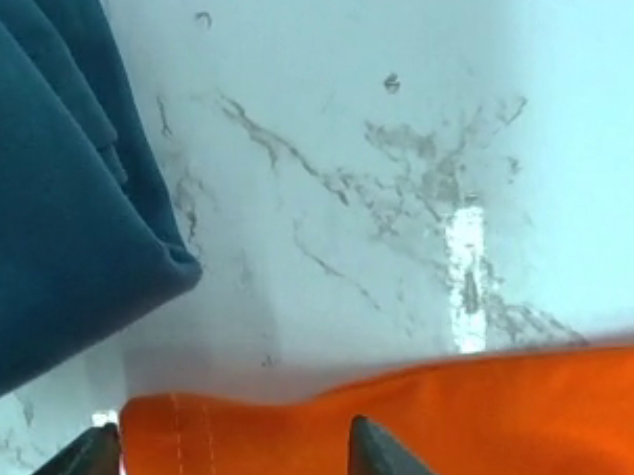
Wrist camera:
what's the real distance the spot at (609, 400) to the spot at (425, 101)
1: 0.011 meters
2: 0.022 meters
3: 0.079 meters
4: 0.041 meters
3
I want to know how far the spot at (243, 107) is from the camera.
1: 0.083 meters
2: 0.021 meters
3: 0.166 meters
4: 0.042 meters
3
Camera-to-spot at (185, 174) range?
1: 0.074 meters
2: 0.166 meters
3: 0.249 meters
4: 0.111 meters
2
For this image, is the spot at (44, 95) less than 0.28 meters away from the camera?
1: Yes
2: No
1
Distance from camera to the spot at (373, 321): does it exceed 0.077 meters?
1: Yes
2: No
1
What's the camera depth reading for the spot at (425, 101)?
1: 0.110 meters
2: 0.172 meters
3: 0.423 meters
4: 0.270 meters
2
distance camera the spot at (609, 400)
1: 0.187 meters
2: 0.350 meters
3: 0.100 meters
1
